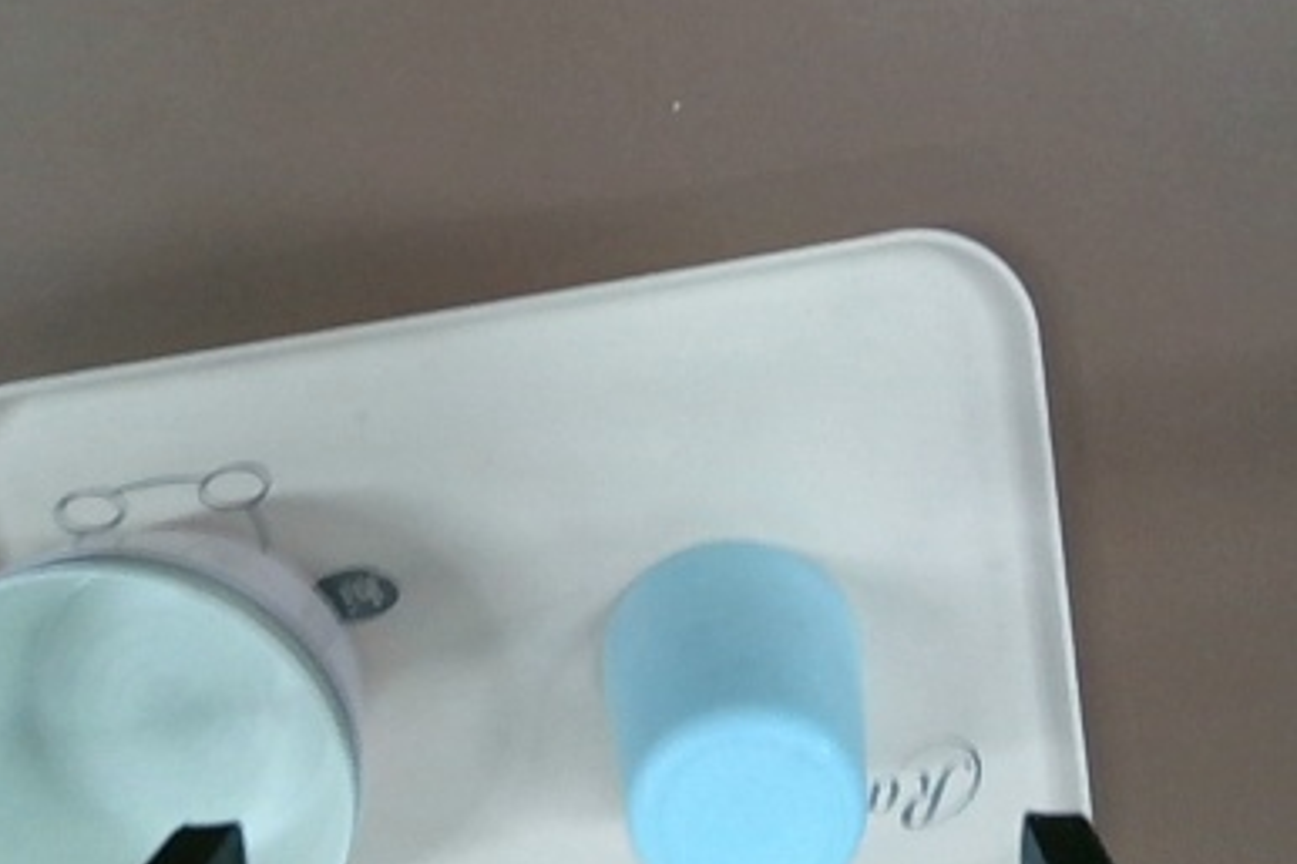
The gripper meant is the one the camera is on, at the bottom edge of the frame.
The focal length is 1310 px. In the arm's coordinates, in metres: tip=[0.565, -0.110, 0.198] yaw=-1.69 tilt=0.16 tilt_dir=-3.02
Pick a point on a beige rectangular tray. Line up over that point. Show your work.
Beige rectangular tray: pixel (982, 337)
Spot straight below the gripper: (657, 400)
Error right in the picture ~ 0.091 m
Error up in the picture ~ 0.016 m
Picture right, in the arm's axes = (cos(yaw), sin(yaw)) = (cos(-1.69), sin(-1.69)) = (-0.119, -0.993)
Picture up, in the arm's axes = (-sin(yaw), cos(yaw)) = (0.993, -0.119)
Move = error right * picture right + error up * picture up = 0.091 * (-0.119, -0.993) + 0.016 * (0.993, -0.119) = (0.005, -0.092) m
New position = tip + move = (0.565, -0.110) + (0.005, -0.092) = (0.570, -0.202) m
Length of the move = sqrt(0.005**2 + (-0.092)**2) = 0.092 m
Already lined up (within 0.02 m)? 0.092 >= 0.02, so no
